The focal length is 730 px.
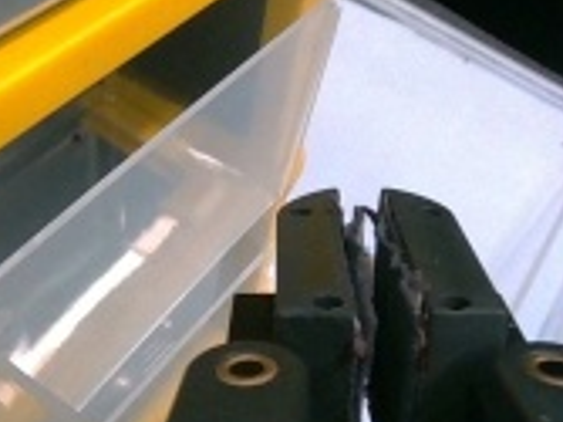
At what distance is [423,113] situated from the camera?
0.442 m

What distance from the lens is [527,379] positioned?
7.0 centimetres

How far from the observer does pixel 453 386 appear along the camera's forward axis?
79mm

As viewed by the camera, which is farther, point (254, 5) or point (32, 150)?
point (32, 150)

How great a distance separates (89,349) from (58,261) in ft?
0.141

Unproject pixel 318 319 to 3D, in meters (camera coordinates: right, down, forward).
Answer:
(0.004, 0.012, 0.079)

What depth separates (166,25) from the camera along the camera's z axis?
138 millimetres

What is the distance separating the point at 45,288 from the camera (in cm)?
12.6

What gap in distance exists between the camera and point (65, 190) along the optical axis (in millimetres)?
253

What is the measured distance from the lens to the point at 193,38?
21.6 centimetres

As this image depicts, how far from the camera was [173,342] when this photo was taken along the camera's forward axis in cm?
21.2

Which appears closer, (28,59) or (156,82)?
(28,59)

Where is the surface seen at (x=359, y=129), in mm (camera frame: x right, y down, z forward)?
(45, -47, 428)

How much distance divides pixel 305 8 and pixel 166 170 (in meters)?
0.062

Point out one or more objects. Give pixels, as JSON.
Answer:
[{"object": "open clear drawer", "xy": [133, 268]}]

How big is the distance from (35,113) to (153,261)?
0.056 meters

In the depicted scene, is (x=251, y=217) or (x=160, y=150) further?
(x=251, y=217)
